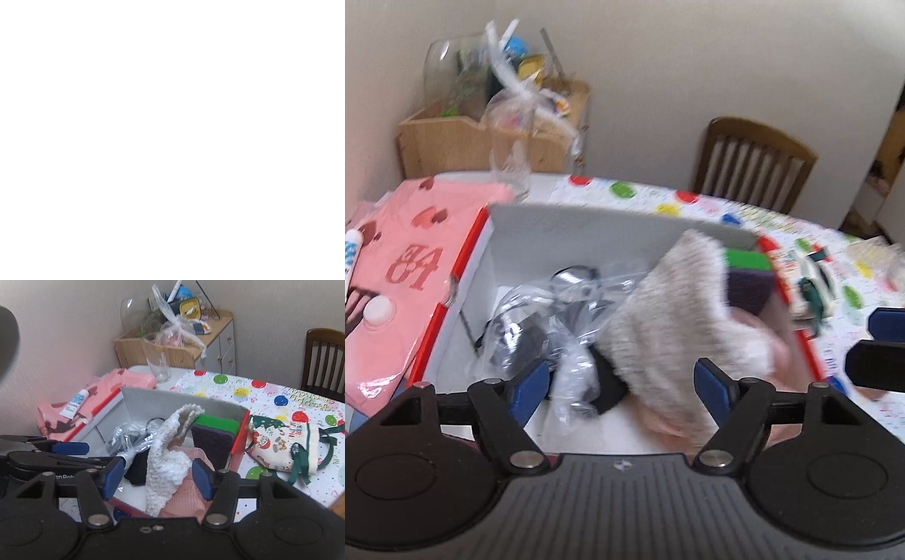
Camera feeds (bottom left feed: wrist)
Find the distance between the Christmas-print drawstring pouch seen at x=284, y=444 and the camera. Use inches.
12.2 in
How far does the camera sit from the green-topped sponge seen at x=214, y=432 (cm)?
27.4 cm
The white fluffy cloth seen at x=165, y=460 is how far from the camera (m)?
0.240 m
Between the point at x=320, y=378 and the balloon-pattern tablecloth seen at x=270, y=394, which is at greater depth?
the point at x=320, y=378
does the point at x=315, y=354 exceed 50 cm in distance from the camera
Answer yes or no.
yes
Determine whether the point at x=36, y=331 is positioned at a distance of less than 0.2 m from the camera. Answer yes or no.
no
